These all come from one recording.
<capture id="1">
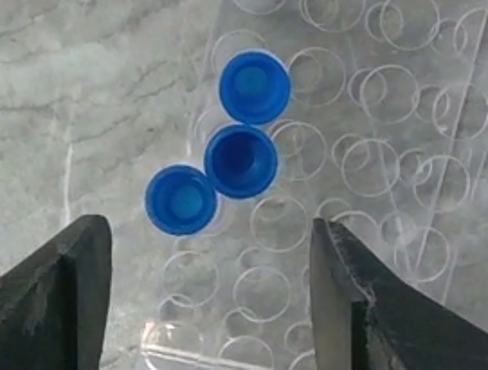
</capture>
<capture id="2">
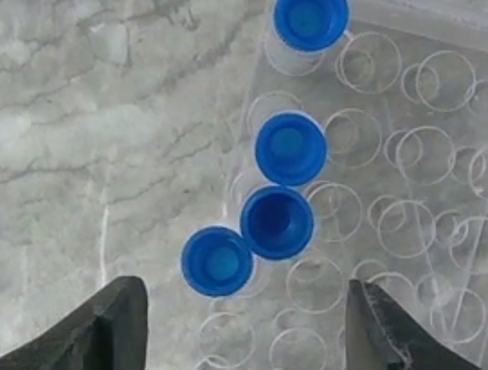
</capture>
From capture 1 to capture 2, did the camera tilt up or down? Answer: up
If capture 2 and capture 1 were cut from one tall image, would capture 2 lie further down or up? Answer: up
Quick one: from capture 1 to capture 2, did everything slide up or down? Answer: down
